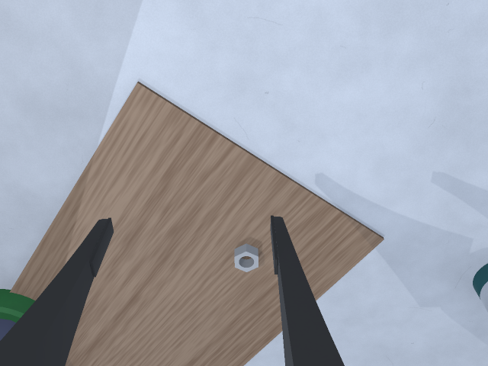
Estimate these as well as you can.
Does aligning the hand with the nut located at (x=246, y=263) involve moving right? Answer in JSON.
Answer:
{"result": true}
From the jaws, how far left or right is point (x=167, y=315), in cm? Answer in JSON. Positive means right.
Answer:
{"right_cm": -5.1}
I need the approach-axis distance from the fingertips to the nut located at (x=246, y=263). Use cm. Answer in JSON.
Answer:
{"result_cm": 16.0}
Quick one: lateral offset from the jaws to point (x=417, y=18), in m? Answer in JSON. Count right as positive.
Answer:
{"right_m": 0.126}
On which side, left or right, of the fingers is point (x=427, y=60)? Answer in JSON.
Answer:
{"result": "right"}
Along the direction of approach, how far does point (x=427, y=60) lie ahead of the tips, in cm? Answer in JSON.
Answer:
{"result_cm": 16.4}
